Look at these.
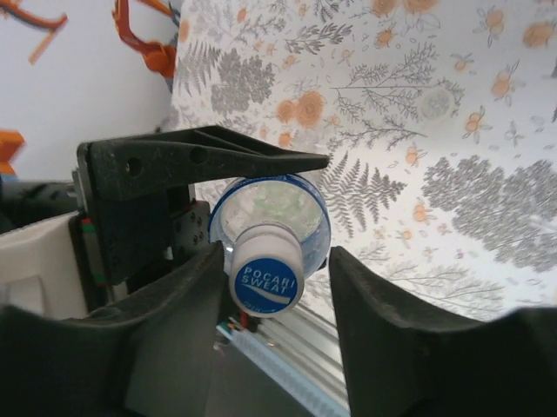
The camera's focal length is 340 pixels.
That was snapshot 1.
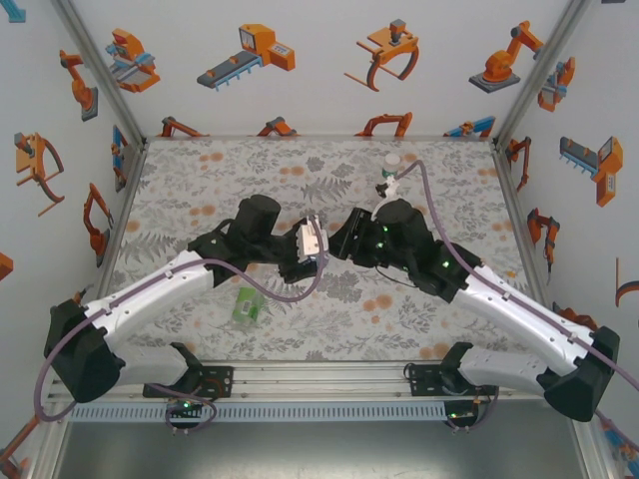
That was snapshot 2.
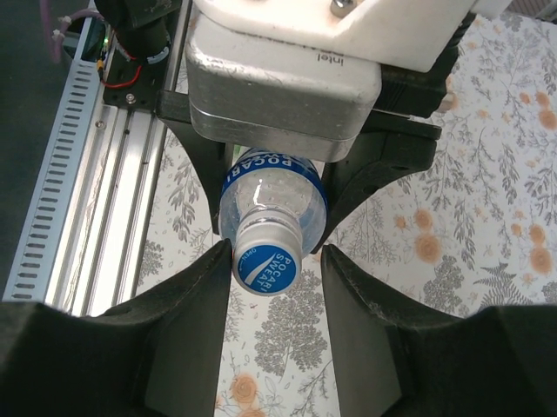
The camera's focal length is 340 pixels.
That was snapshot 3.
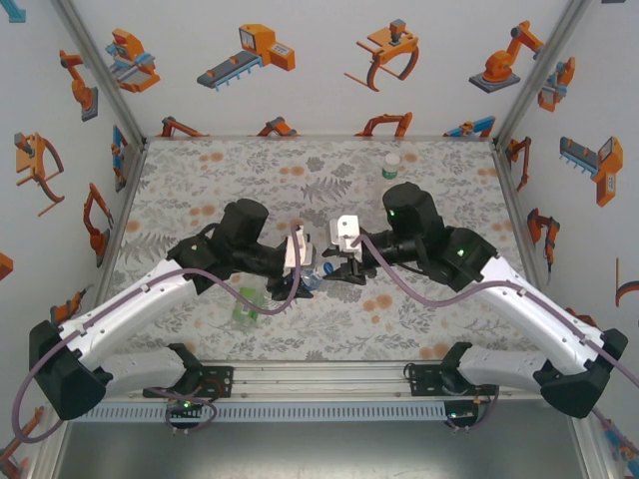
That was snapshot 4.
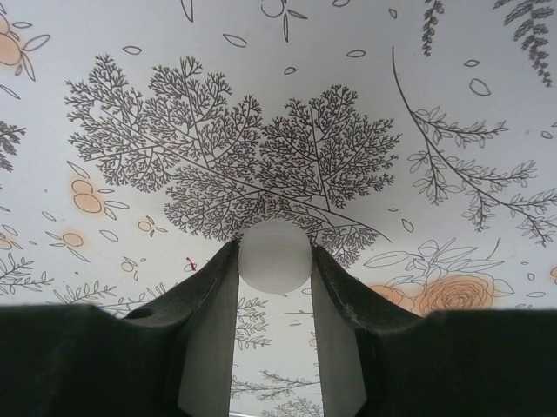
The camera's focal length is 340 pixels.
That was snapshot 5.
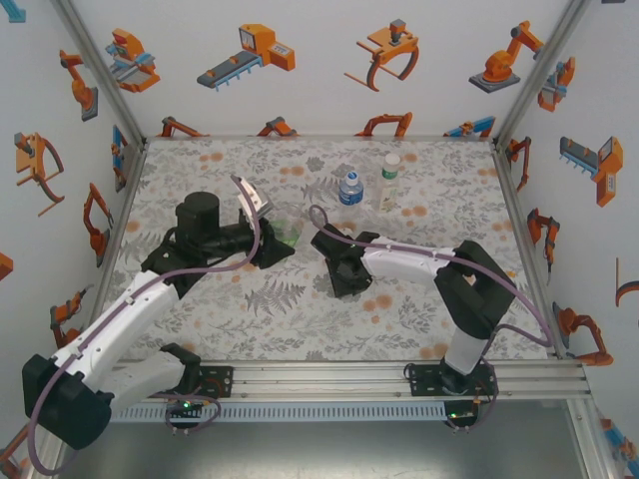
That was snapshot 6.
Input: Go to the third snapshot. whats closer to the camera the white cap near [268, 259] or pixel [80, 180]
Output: the white cap near [268, 259]
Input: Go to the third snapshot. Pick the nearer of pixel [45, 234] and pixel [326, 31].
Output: pixel [326, 31]
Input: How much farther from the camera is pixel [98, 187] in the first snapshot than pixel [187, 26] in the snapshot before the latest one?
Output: 2.6 cm
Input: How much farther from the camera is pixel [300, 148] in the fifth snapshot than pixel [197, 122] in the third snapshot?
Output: 4.5 cm
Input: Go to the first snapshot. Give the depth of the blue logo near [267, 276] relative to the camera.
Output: approximately 12.9 cm
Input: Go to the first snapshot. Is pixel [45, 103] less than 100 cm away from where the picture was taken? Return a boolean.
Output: true
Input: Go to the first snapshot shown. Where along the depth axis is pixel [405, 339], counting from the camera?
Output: approximately 6.0 cm
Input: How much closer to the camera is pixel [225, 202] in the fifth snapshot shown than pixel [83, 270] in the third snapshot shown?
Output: 24.7 cm
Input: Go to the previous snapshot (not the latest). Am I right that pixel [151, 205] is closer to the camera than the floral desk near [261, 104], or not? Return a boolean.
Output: false
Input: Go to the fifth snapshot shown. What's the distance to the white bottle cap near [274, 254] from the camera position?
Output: approximately 14.3 cm
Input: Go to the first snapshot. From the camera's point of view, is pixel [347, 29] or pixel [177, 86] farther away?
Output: pixel [177, 86]
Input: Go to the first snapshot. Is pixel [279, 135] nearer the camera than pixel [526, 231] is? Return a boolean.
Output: false
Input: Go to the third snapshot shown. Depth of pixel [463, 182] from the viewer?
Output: approximately 53.0 cm
